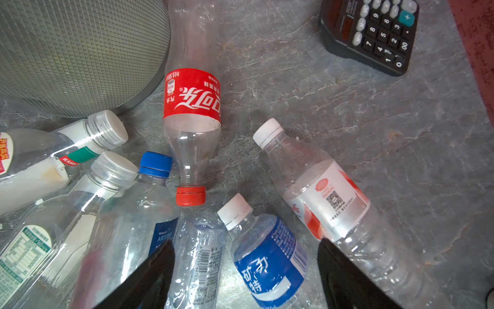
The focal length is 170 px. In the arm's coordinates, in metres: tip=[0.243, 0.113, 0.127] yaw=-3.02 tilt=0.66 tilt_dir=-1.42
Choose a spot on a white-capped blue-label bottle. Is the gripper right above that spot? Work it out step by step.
White-capped blue-label bottle: pixel (267, 262)
Spot straight below the gripper: (244, 221)
Error right in the image ≈ 0.020 m
Error up in the image ≈ -0.029 m
Image right, in the arm's axes = (cos(yaw), sin(yaw)) = (cos(-3.02), sin(-3.02)) = (-0.993, -0.121)
Image up, in the arm's axes = (-sin(yaw), cos(yaw)) = (0.121, -0.993)
Move = error right × image right + error up × image up = 0.020 × (-0.993, -0.121) + (-0.029) × (0.121, -0.993) = (-0.023, 0.026) m
Goal = tip + move = (0.243, 0.113) + (-0.023, 0.026) = (0.220, 0.139) m
Length of the move = √((-0.023)² + 0.026²) = 0.035 m
Lined up (within 0.02 m)? 0.035 ≥ 0.02, so no
